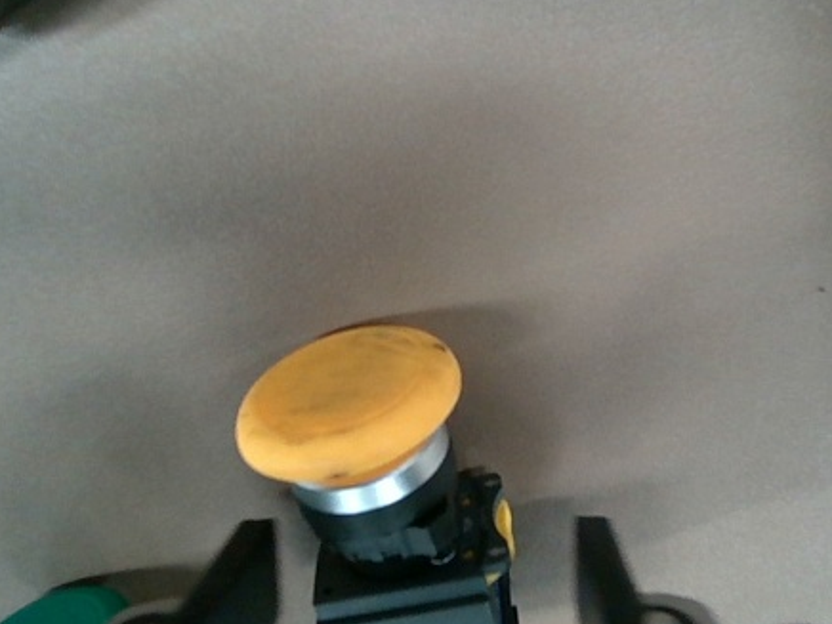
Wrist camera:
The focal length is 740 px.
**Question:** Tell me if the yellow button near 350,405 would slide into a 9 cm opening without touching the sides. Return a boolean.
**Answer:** True

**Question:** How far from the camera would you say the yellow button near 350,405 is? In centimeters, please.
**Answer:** 12.2 cm

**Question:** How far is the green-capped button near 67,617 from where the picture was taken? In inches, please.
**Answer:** 6.0 in

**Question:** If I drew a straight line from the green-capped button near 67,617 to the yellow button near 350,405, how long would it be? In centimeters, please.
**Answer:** 8.5 cm

